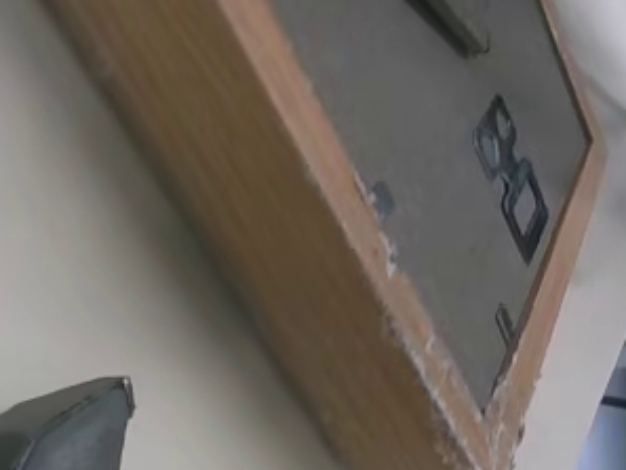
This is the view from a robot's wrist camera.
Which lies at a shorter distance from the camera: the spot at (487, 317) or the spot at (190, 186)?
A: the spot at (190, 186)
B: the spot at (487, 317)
A

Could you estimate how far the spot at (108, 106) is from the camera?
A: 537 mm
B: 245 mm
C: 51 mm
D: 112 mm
D

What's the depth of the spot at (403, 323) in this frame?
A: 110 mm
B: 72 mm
A

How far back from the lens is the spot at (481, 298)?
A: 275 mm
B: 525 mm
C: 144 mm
C

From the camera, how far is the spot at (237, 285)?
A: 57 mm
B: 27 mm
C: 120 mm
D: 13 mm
C

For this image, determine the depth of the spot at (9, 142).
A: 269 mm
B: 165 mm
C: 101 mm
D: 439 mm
C

